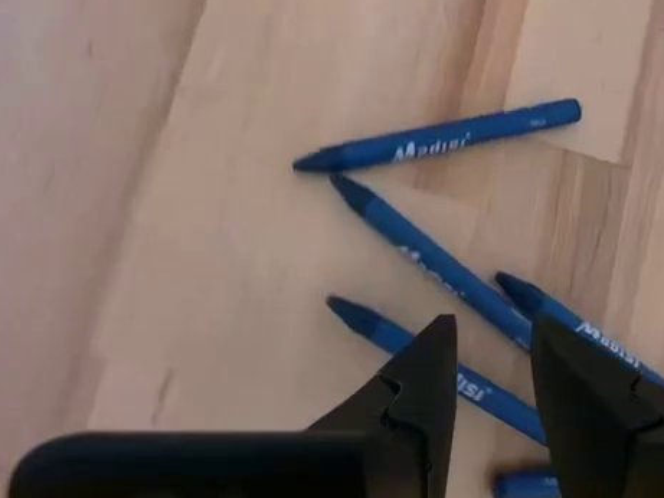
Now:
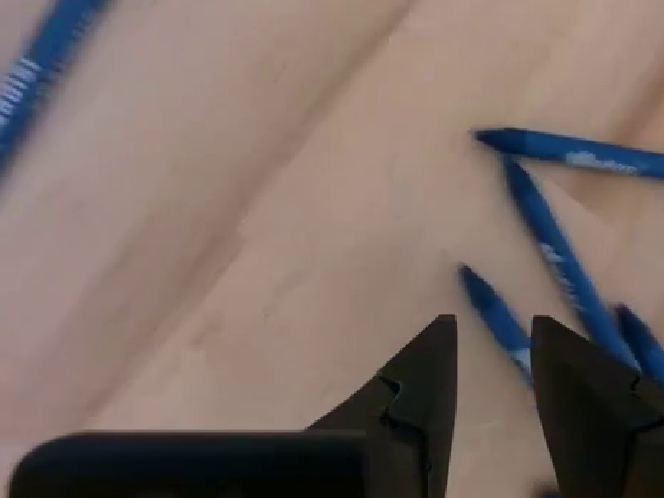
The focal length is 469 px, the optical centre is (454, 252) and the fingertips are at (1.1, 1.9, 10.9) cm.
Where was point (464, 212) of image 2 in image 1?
[313, 245]
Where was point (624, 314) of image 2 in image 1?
[504, 280]
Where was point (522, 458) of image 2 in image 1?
[466, 440]
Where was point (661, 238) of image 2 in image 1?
[517, 194]
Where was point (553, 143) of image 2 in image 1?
[376, 146]
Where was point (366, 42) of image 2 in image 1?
[153, 116]
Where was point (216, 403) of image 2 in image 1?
out of view
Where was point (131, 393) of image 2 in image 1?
out of view
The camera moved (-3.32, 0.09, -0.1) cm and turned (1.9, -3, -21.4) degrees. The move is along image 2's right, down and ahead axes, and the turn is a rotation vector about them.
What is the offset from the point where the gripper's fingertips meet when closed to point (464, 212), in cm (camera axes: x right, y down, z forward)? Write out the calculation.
Same point in image 1: (313, 245)
Lens distortion: small
Without the rotation = (313, 245) rotated by (-1.9, 3, 21.4) degrees = (348, 214)
Parallax in x = 348 - 464 = -116 px
Pixels from centre = 348 - 454 = -106 px
Depth = (focal length × move right - pixels from centre × move ahead) / parallax = (469 × (-3.32) - (-106) × (-0.1)) / (-116) = (-1557.08 - 10.6) / (-116) = -1567.68 / (-116) = 13.5 cm
Right of the camera = (x - centre x) × depth / focal length = (464 - 454) × 13.5 / 469 = 0.3 cm
Down from the camera = (y - centre y) × depth / focal length = (212 - 252) × 13.5 / 469 = -1.2 cm
From the fingertips = (right, down, depth) - fingertips = (0.3, -1.2, 13.5) - (1.1, 1.9, 10.9) = (-0.8, -3.1, 2.6) cm
Would the fingertips close on that exact spot? no
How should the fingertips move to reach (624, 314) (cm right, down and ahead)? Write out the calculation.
Same point in image 1: (504, 280)
Lens distortion: small
Without the rotation = (504, 280) rotated by (-1.9, 3, 21.4) degrees = (512, 317)
Parallax in x = 512 - 624 = -112 px
Pixels from centre = 512 - 454 = 58 px
Depth = (focal length × move right - pixels from centre × move ahead) / parallax = (469 × (-3.32) - 58 × (-0.1)) / (-112) = (-1557.08 - (-5.8)) / (-112) = -1551.28 / (-112) = 13.9 cm
Right of the camera = (x - centre x) × depth / focal length = (624 - 454) × 13.9 / 469 = 5.0 cm
Down from the camera = (y - centre y) × depth / focal length = (314 - 252) × 13.9 / 469 = 1.8 cm
From the fingertips = (right, down, depth) - fingertips = (5.0, 1.8, 13.9) - (1.1, 1.9, 10.9) = (3.9, -0.1, 3.0) cm
Would the fingertips close on that exact spot? no
